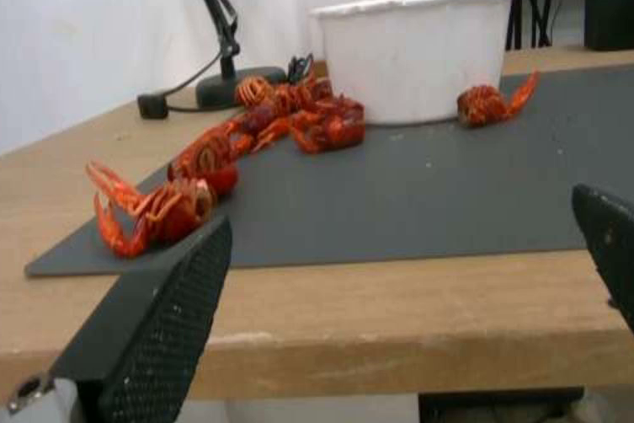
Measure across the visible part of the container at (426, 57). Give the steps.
True span ~ 17.8 cm
Edges: (328, 69), (503, 48)
Span in the image = sqrt((503 - 328)**2 + (69 - 48)**2) = 176 px
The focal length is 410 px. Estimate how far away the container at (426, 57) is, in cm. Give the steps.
Depth = focal length * true span / span in the image = 410 * 17.8 / 176 = 41.5 cm
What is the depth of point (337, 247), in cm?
23.0
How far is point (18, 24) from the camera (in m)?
0.820
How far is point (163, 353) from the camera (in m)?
0.083
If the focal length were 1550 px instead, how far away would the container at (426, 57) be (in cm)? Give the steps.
Depth = focal length * true span / span in the image = 1550 * 17.8 / 176 = 156.8 cm
